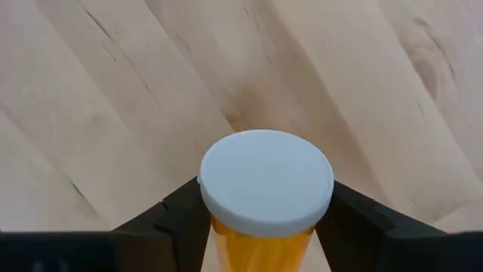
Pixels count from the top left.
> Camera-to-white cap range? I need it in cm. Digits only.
8.1
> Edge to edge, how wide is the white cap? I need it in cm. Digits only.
4.4
